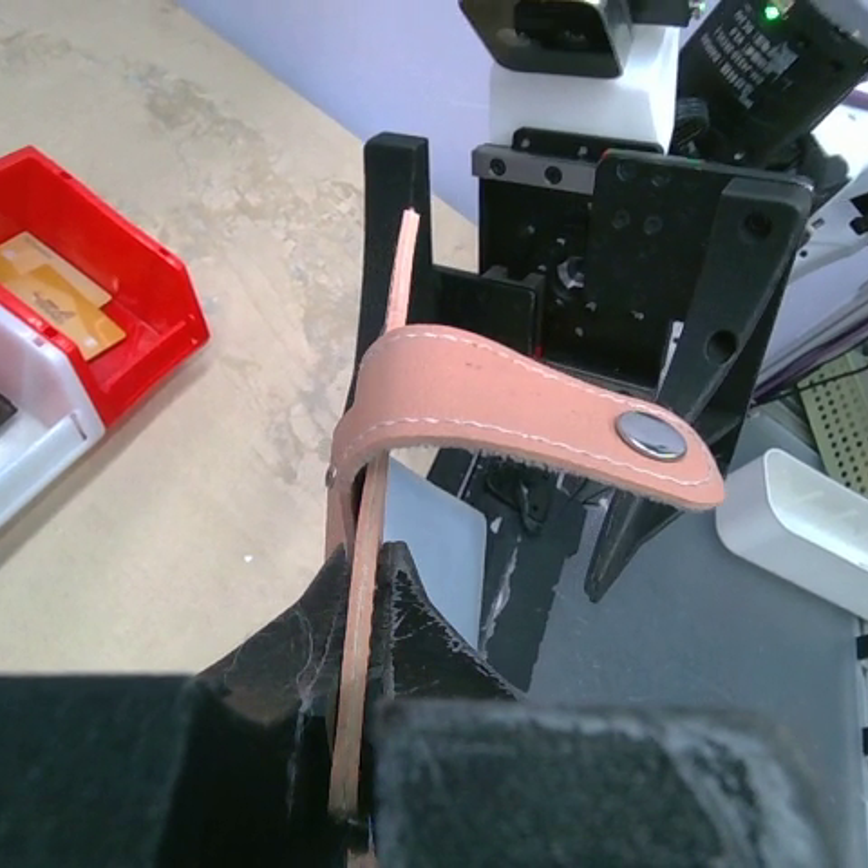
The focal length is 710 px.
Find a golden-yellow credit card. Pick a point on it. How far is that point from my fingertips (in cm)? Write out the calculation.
Where the fingertips would meet: at (375, 558), depth ~ 14.8 cm
Golden-yellow credit card: at (53, 288), depth ~ 54.2 cm
Ahead = object depth - fingertip depth = 54.2 - 14.8 = 39.4 cm
Right of the fingertips ~ -27.2 cm
Down from the fingertips ~ -14.3 cm
Straight-line distance = sqrt(ahead**2 + right**2 + down**2) = sqrt(39.4**2 + (-27.2)**2 + (-14.3)**2) = 50.0 cm
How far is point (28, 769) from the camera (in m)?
0.030
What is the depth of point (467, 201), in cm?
88.5
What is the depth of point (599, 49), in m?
0.196
